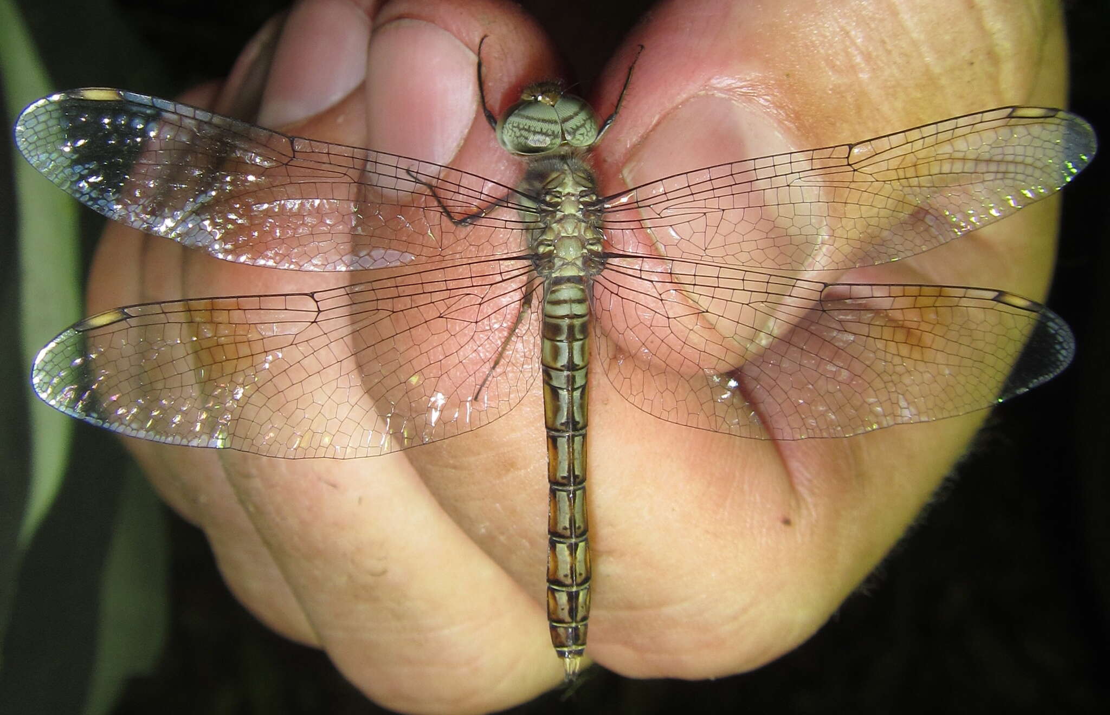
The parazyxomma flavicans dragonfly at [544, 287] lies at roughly 70 mm from the camera.
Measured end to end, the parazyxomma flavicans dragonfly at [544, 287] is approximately 74 mm.
